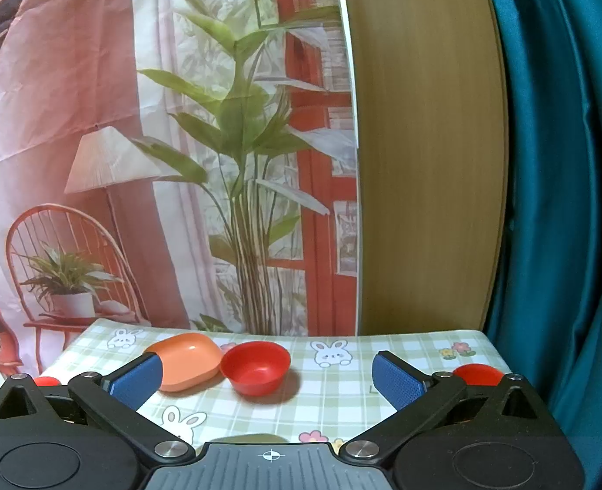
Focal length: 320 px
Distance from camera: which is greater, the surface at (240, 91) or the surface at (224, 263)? surface at (224, 263)
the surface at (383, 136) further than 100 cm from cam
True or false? False.
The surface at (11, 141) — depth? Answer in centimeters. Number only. 51.3
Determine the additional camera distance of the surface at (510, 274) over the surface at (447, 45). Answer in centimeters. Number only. 8.0
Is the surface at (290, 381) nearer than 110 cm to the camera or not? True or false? True.
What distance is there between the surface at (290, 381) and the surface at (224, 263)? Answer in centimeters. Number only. 27.4
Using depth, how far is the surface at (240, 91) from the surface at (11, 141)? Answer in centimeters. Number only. 56.7
